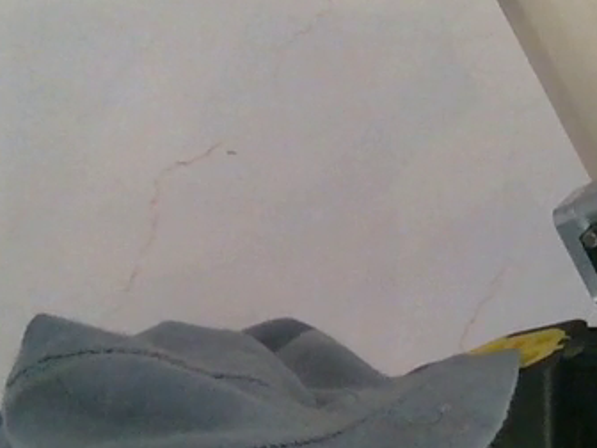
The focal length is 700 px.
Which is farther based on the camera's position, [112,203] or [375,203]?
[375,203]

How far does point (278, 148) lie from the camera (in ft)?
1.802

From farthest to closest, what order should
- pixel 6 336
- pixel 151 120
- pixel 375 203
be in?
pixel 375 203
pixel 151 120
pixel 6 336

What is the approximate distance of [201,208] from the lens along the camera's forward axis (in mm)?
491

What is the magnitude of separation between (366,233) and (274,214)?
0.263 ft

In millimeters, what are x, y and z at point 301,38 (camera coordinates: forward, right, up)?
(618, 2, 158)

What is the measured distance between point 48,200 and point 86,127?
0.063 meters

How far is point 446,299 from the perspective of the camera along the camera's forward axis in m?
0.560

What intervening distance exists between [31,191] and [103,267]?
65 mm

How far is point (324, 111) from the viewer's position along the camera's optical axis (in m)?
0.592

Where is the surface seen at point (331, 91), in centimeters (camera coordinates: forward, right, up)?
(60.5, 2.8, 11.1)

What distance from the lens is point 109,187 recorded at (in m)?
0.465

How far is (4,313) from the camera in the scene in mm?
396

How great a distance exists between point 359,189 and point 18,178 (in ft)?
0.852

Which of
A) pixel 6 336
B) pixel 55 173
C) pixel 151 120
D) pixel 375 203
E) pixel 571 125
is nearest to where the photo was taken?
pixel 6 336

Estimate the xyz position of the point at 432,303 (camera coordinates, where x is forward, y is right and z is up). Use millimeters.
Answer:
(551, 106, -63)

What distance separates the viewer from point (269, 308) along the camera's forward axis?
1.574 ft

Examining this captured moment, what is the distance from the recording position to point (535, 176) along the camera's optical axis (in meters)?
0.689

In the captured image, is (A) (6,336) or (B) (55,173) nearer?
(A) (6,336)

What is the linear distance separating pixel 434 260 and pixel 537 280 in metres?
0.116

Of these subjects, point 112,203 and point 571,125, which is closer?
point 112,203

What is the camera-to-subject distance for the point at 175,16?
56.1 cm

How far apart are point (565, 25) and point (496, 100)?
169 millimetres
